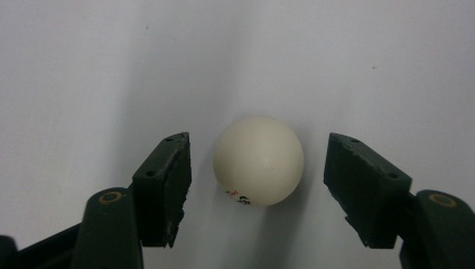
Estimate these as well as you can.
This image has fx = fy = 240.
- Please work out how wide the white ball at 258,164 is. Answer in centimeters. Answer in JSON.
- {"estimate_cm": 3.8}
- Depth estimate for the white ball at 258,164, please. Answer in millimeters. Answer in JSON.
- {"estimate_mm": 95}
